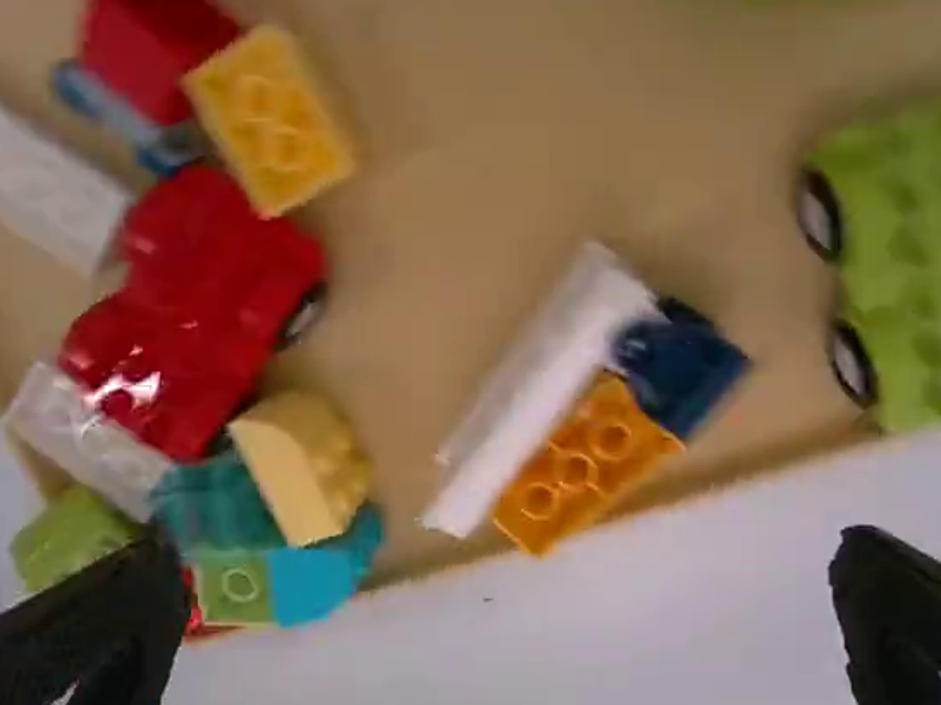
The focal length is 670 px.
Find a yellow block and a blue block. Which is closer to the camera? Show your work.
Yellow block: at (262, 105), depth ≈ 20.5 cm
Blue block: at (315, 578), depth ≈ 22.7 cm
Compare the depths: 20.5 < 22.7
Closer to the camera: yellow block
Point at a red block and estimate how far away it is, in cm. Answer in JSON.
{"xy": [152, 31], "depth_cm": 19.8}
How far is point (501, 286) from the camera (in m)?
0.230
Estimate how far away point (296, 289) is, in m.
0.214
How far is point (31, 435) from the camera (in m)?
0.248
